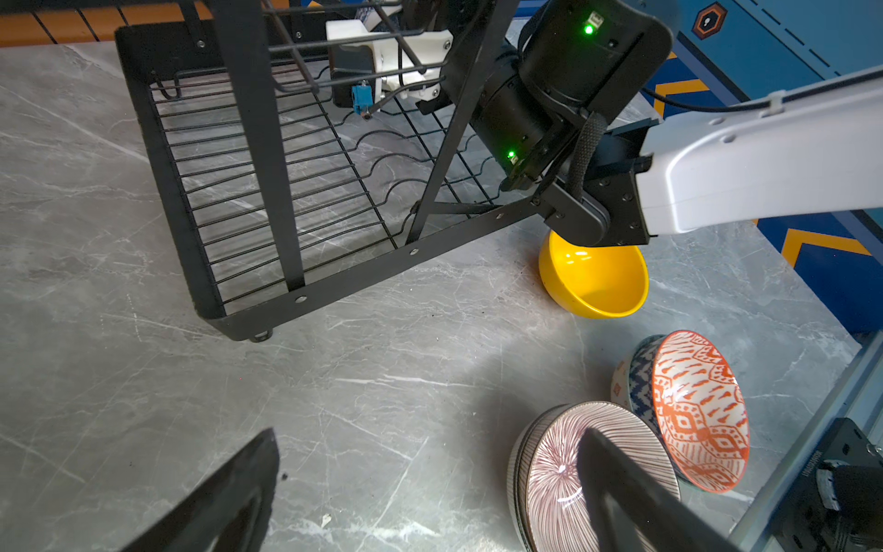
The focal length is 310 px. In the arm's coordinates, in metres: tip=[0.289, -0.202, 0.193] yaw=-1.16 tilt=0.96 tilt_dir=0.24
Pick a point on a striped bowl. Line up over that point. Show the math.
Striped bowl: pixel (547, 503)
Spot straight below the gripper: (374, 444)
Offset right in the picture ≈ 0.133 m
Offset up in the picture ≈ -0.040 m
Picture right, in the arm's axes = (cos(yaw), sin(yaw)) = (cos(-1.16), sin(-1.16)) = (0.399, -0.917)
Picture up, in the arm's axes = (-sin(yaw), cos(yaw)) = (0.917, 0.399)
Move = offset right · picture right + offset up · picture up = 0.133 · (0.399, -0.917) + (-0.040) · (0.917, 0.399) = (0.016, -0.138) m
New position = tip + move = (0.289, -0.202) + (0.016, -0.138) = (0.305, -0.340) m
Distance to move = √(0.016² + (-0.138)²) = 0.139 m
Lined up before the move (within 0.02 m)? 0.139 ≥ 0.02, so no
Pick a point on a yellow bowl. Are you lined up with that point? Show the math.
Yellow bowl: pixel (596, 280)
Spot straight below the gripper: (374, 444)
Offset right in the picture ≈ 0.238 m
Offset up in the picture ≈ 0.151 m
Picture right, in the arm's axes = (cos(yaw), sin(yaw)) = (cos(-1.16), sin(-1.16)) = (0.399, -0.917)
Picture up, in the arm's axes = (-sin(yaw), cos(yaw)) = (0.917, 0.399)
Move = offset right · picture right + offset up · picture up = 0.238 · (0.399, -0.917) + 0.151 · (0.917, 0.399) = (0.233, -0.158) m
New position = tip + move = (0.289, -0.202) + (0.233, -0.158) = (0.522, -0.360) m
Distance to move = √(0.233² + (-0.158)²) = 0.282 m
Lined up (within 0.02 m)? 0.282 ≥ 0.02, so no
